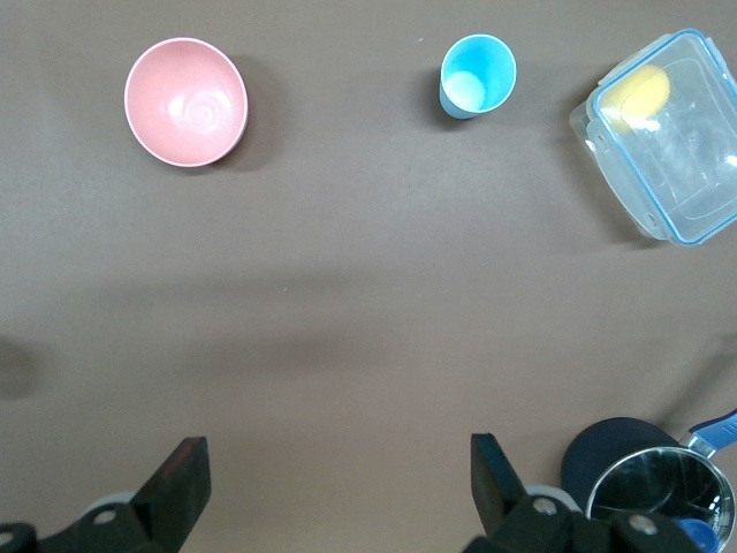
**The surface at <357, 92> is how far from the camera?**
About 53.2 centimetres

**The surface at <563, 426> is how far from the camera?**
About 58.6 centimetres

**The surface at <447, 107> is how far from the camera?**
About 51.6 centimetres

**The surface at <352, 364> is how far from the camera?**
About 57.7 centimetres

